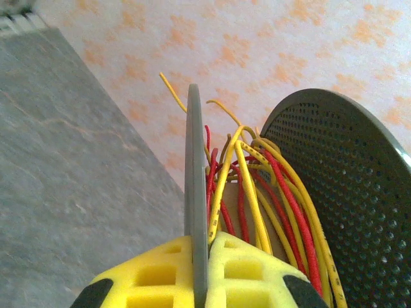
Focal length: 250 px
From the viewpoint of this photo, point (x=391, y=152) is 0.093 metres away.
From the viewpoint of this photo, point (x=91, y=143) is 0.475 metres away.
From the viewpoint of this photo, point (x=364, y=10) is 0.335 metres away.
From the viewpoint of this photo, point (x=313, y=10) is 0.352 metres away.
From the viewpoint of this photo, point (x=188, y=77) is 0.470 metres away.
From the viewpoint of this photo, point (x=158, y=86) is 0.500 metres away.
